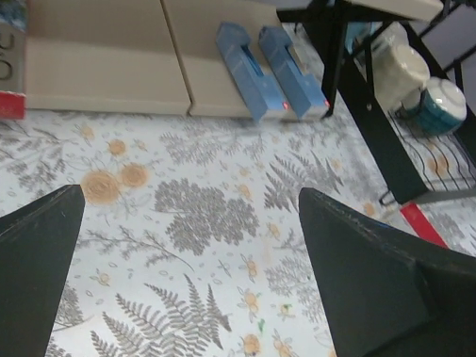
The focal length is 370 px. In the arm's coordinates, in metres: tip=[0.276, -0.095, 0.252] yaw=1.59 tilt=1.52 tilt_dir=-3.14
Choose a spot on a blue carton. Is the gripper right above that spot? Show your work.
Blue carton: pixel (260, 90)
Where the gripper would land: (83, 315)
Offset right in the picture ≈ 0.163 m
Offset up in the picture ≈ 0.275 m
Picture right, in the arm's axes = (cos(yaw), sin(yaw)) = (cos(1.59), sin(1.59)) = (-0.019, 1.000)
Picture up, in the arm's axes = (-sin(yaw), cos(yaw)) = (-1.000, -0.019)
Move = offset right · picture right + offset up · picture up = 0.163 · (-0.019, 1.000) + 0.275 · (-1.000, -0.019) = (-0.278, 0.158) m
New position = tip + move = (0.276, -0.095) + (-0.278, 0.158) = (-0.002, 0.063) m
Distance to move = √((-0.278)² + 0.158²) = 0.320 m
Lined up (within 0.02 m)? 0.320 ≥ 0.02, so no
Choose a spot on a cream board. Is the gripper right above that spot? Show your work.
Cream board: pixel (101, 55)
Where the gripper would land: (83, 315)
Offset right in the picture ≈ -0.039 m (measured parallel to the ground, though from here the point appears right of the landing spot)
Offset up in the picture ≈ 0.285 m
Picture right, in the arm's axes = (cos(yaw), sin(yaw)) = (cos(1.59), sin(1.59)) = (-0.019, 1.000)
Picture up, in the arm's axes = (-sin(yaw), cos(yaw)) = (-1.000, -0.019)
Move = offset right · picture right + offset up · picture up = -0.039 · (-0.019, 1.000) + 0.285 · (-1.000, -0.019) = (-0.284, -0.044) m
New position = tip + move = (0.276, -0.095) + (-0.284, -0.044) = (-0.008, -0.139) m
Distance to move = √((-0.284)² + (-0.044)²) = 0.287 m
Lined up (within 0.02 m)? 0.287 ≥ 0.02, so no
